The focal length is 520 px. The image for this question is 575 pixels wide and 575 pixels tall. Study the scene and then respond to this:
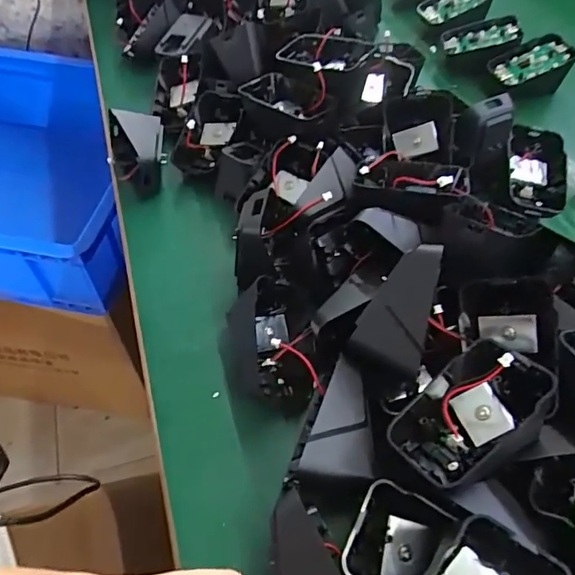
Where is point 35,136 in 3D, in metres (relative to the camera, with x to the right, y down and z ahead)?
(-0.452, -0.271, 0.924)

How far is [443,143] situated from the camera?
355 mm

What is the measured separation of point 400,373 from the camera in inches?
10.07

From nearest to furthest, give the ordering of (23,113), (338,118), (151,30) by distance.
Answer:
(338,118) < (151,30) < (23,113)

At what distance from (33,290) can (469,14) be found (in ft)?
2.025

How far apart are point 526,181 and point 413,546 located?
26.9cm

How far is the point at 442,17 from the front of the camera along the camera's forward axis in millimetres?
545

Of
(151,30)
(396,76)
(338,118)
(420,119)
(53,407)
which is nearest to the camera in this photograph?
(420,119)

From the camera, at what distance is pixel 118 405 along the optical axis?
1.004m

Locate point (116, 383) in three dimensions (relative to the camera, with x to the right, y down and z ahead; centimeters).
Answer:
(-30.6, 17.2, 92.5)

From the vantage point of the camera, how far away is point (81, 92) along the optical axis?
0.834 m

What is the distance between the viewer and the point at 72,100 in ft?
2.790

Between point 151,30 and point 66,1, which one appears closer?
point 151,30

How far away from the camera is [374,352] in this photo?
10.27 inches

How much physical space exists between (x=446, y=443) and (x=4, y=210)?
3.333 ft

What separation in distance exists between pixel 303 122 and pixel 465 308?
17.8 cm

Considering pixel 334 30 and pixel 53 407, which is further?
pixel 53 407

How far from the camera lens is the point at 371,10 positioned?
0.485m

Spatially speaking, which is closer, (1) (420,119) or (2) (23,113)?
(1) (420,119)

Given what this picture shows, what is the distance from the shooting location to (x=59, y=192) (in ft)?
3.133

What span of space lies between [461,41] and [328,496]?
446mm

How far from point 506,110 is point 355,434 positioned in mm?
248

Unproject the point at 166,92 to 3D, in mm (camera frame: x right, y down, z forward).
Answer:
(-105, -170, 448)
